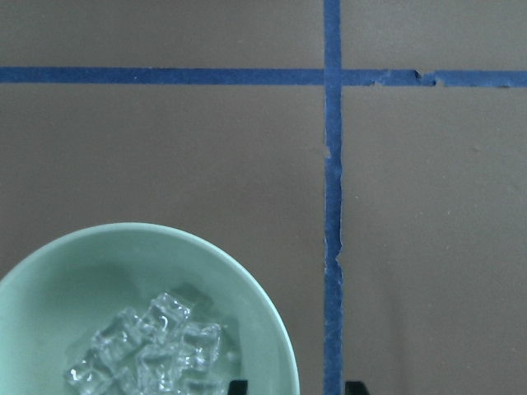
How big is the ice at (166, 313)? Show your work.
Physical span ≈ 2.4 cm
Edge pixels: (152, 341), (175, 299)
Span in the image = √((175 - 152)² + (341 - 299)²) = 48 px
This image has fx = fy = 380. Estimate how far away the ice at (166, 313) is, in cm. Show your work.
Distance from the camera = focal length × physical span / span in the image = 380 × 2.4 / 48 = 19.0 cm
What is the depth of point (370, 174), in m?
0.213
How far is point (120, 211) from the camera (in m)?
0.212
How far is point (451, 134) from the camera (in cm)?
21.5
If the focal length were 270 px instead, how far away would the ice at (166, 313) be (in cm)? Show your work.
Distance from the camera = focal length × physical span / span in the image = 270 × 2.4 / 48 = 13.5 cm
